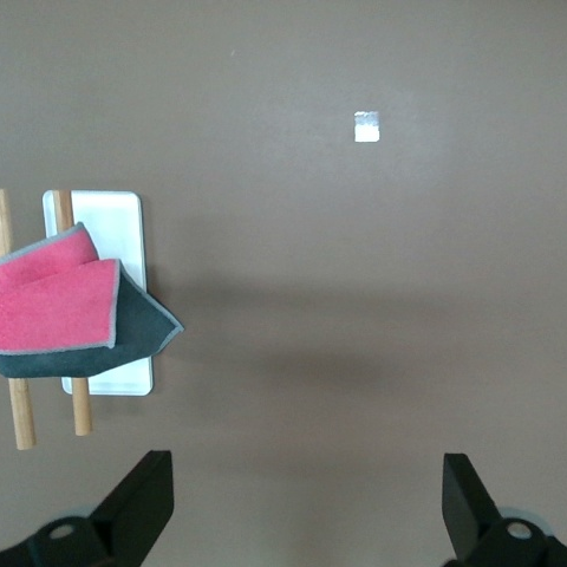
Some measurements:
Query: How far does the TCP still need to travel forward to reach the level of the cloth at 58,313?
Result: 0.252 m
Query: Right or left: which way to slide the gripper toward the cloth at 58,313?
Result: Left
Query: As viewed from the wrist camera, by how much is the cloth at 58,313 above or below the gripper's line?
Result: Up: 0.018 m
